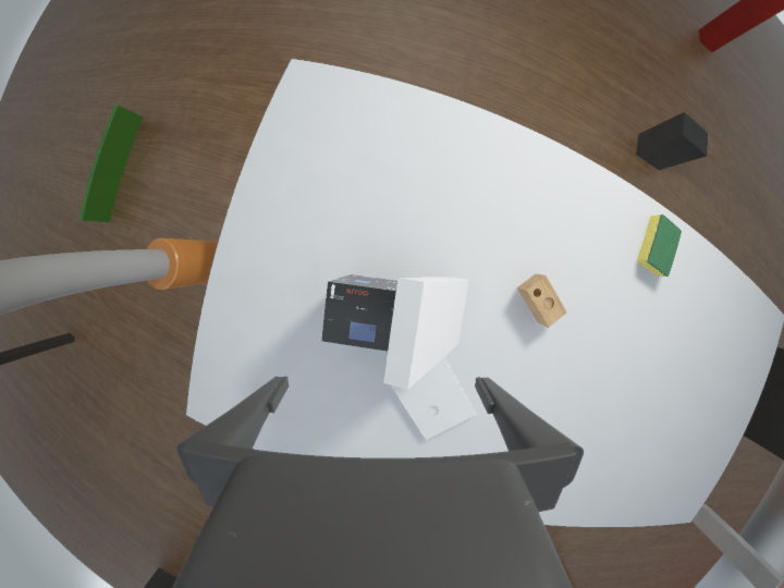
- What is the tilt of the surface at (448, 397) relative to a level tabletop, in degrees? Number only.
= 0
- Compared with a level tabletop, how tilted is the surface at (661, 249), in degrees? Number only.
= 0
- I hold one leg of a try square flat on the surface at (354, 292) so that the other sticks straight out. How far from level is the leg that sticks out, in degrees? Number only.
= 89
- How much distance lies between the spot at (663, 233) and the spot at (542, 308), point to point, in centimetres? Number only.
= 28
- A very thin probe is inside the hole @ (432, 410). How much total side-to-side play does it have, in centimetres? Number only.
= 2
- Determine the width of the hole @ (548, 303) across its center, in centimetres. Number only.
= 2
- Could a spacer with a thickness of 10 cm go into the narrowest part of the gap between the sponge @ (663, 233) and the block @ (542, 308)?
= Yes
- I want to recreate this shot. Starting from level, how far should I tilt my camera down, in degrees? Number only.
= 83
